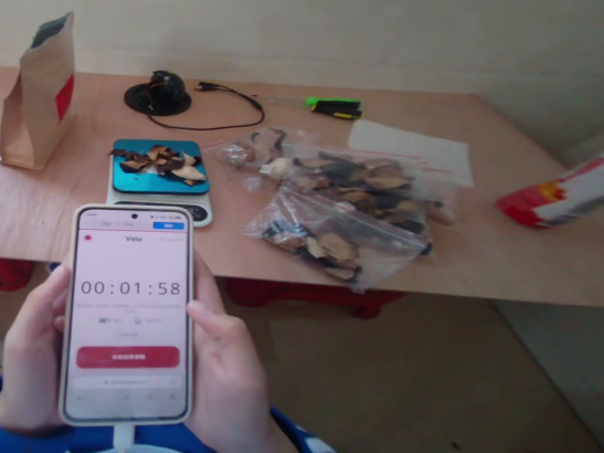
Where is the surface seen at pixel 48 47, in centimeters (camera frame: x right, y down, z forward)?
(-22.5, -23.7, 26.2)

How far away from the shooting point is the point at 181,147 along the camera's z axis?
48.8cm

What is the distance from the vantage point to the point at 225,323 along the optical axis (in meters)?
0.213

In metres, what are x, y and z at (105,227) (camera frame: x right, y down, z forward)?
(-0.109, 0.007, 0.202)

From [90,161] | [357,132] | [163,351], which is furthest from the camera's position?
[357,132]

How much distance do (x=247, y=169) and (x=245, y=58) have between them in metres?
0.322

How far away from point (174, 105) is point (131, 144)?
0.603 ft

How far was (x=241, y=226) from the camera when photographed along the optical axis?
486 millimetres

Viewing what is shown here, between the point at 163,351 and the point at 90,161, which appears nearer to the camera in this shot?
the point at 163,351

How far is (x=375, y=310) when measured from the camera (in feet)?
4.010

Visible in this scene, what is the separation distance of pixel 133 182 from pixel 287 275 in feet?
0.745

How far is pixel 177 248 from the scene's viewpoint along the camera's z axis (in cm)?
22.8

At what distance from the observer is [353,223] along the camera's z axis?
51.5 centimetres

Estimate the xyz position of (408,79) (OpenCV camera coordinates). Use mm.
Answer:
(199, -378, 810)

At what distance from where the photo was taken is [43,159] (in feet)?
1.267

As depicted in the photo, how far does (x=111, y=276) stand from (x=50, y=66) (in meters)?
0.307

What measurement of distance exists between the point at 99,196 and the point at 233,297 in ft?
2.384

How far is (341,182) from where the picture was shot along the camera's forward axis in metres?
0.499

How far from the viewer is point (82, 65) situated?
0.500m

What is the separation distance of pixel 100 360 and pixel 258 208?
0.338 m

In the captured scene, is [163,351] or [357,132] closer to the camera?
[163,351]

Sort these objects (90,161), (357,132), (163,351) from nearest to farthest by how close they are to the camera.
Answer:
(163,351)
(90,161)
(357,132)
